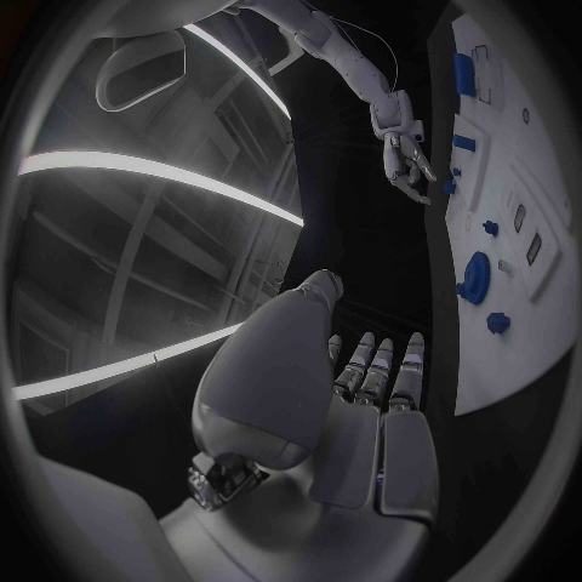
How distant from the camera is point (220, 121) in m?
1.935

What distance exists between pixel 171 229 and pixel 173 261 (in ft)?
1.165

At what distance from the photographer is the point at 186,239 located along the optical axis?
6.448ft

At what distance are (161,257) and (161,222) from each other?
38.1 centimetres

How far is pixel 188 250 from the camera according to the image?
6.594 feet

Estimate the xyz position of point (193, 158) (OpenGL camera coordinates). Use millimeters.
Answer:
(-1481, 1553, -1822)

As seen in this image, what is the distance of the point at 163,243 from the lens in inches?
67.84

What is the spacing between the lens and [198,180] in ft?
4.307

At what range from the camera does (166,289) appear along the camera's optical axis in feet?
6.212

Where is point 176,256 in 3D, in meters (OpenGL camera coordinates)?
(-1.667, 0.391, -1.935)

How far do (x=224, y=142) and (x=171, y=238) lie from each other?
1.472 metres

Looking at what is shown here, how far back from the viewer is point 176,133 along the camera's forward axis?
5.041 feet

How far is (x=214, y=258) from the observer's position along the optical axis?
7.626 feet

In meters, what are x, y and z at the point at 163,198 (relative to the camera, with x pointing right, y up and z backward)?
(-1.737, 0.980, -1.613)

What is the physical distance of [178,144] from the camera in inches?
63.57
